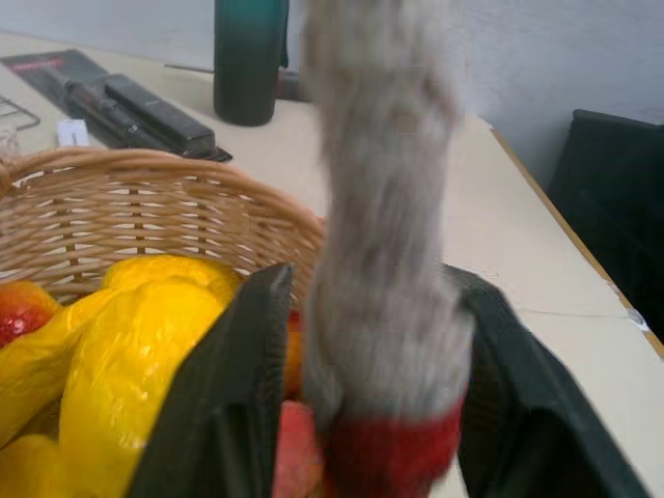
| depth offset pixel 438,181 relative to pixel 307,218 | -127 millimetres |
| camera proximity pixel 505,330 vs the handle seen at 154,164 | pixel 505,330 |
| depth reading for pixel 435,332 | 65 millimetres |
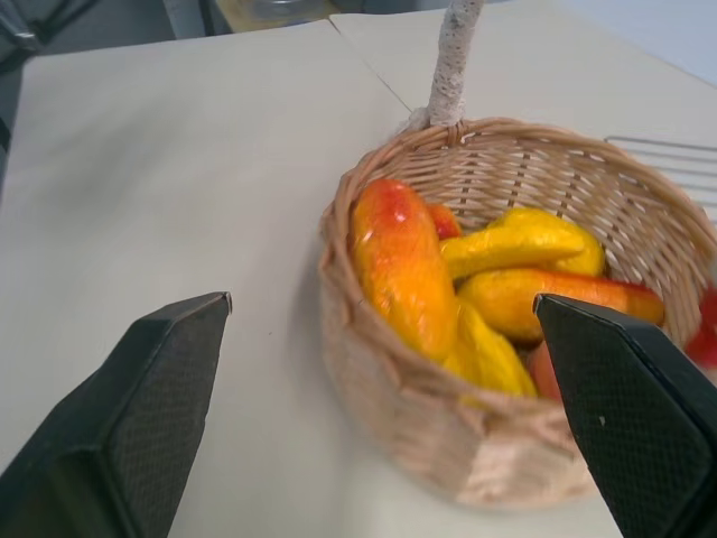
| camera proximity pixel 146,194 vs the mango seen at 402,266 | the mango seen at 402,266 |
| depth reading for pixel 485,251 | 245 millimetres |
